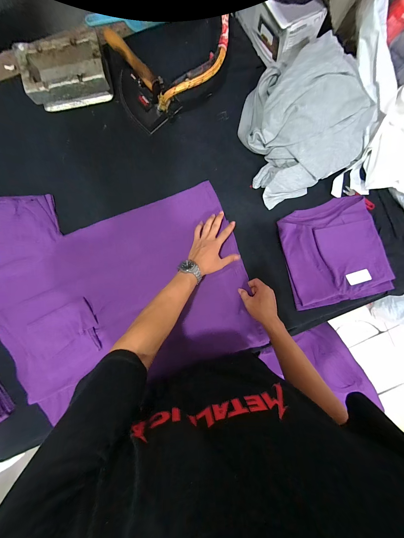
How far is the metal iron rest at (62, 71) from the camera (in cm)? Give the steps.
Edges: (21, 82), (104, 65)
Actual size: about 24.2 cm
Size in the image = sqrt((104 - 21)^2 + (82 - 65)^2) = 85 px
Focal length: about 200 px
Distance from the camera = focal length * actual size / size in the image = 200 * 24.2 / 85 = 56.9 cm
